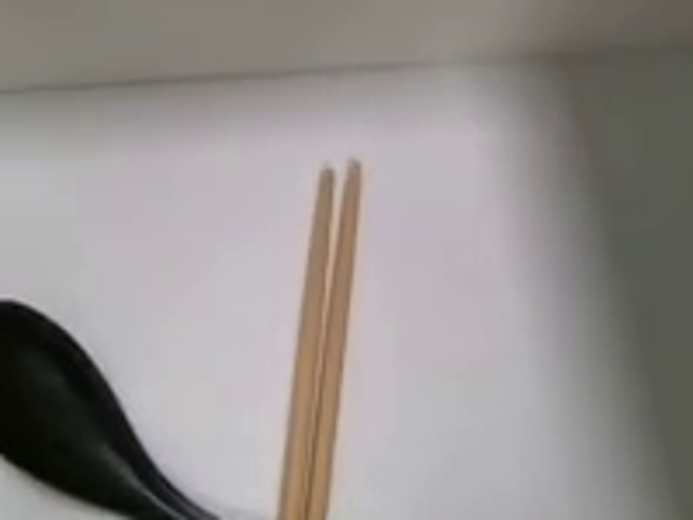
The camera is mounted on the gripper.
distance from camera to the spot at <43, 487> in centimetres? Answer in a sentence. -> I'd estimate 31.6 centimetres.
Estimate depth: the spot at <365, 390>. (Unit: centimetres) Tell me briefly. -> Somewhere near 34.6 centimetres.
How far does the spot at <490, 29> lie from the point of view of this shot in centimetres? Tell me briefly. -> Close to 36.4 centimetres.
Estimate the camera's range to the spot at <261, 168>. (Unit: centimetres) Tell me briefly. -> About 35.8 centimetres from the camera.
